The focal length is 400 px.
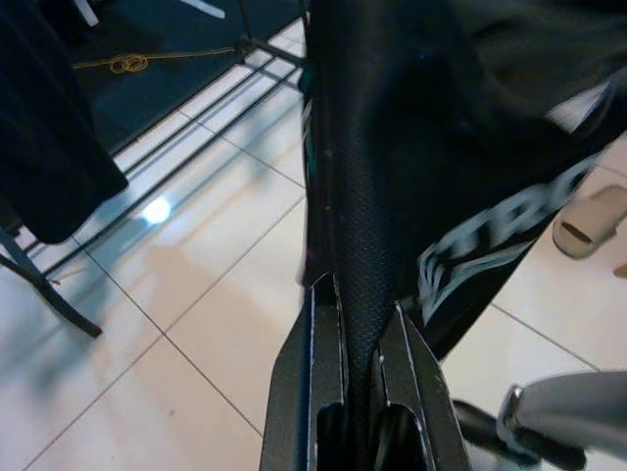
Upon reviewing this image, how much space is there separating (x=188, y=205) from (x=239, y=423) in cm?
59.6

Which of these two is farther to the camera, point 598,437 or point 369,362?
point 598,437

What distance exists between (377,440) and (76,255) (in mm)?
1202

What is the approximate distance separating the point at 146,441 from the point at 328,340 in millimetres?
918

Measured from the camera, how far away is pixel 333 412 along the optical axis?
6.7 centimetres

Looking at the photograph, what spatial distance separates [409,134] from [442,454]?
82mm

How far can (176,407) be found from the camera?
2.779 feet

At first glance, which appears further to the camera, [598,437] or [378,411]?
[598,437]

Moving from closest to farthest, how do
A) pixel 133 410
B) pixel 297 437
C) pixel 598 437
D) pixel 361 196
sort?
pixel 297 437
pixel 361 196
pixel 598 437
pixel 133 410

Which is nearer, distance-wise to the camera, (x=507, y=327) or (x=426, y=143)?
(x=426, y=143)

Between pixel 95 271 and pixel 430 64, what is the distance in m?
1.13

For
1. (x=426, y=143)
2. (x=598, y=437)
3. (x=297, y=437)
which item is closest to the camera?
(x=297, y=437)

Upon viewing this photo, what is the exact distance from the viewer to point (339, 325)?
7.8cm

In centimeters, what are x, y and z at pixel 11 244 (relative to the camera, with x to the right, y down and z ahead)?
(-78.5, 2.6, 101.4)

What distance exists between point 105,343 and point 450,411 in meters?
1.04

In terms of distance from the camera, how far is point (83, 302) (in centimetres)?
100.1

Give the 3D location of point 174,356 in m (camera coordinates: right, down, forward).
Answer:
(-0.324, 0.280, 0.905)

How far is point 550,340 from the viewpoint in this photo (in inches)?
32.87

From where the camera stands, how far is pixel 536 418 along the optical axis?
1.579 feet

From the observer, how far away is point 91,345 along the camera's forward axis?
3.071 ft

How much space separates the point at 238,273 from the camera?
1.00 m

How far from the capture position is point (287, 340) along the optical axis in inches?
3.05

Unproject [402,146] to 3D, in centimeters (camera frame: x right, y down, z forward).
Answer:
(2.5, -2.5, 11.3)
